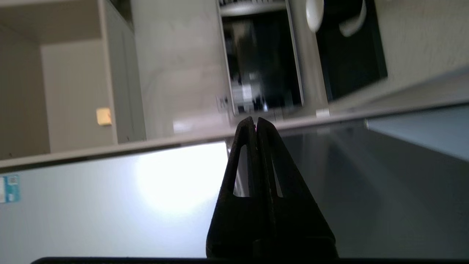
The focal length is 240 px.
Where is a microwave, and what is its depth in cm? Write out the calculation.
Pixel: (266, 89)
Opposite edges: (225, 58), (295, 48)
Size in the image = sqrt((295 - 225)^2 + (58 - 48)^2) = 71 px
Real size ≈ 26.8 cm
Depth = focal length * real size / size in the image = 240 * 26.8 / 71 = 90.6 cm
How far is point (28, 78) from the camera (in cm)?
117.0
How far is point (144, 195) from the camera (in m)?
0.61
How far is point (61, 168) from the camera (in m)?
0.61
